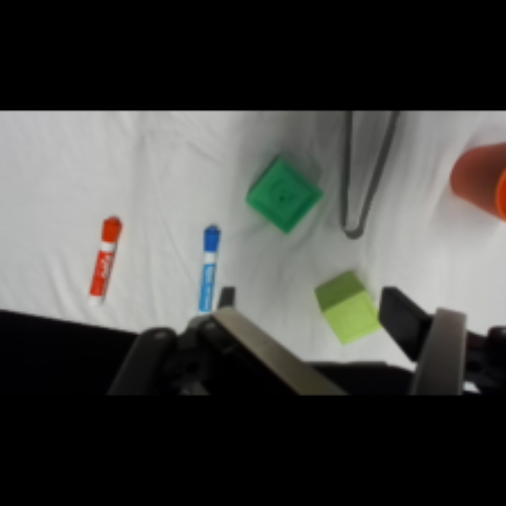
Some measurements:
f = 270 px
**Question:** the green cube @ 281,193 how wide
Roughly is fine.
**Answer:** 6 centimeters or so.

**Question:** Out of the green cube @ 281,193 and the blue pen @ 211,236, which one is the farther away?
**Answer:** That would be the blue pen.

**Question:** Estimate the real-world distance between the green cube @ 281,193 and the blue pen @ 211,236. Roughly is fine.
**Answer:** They're about 10 centimeters apart.

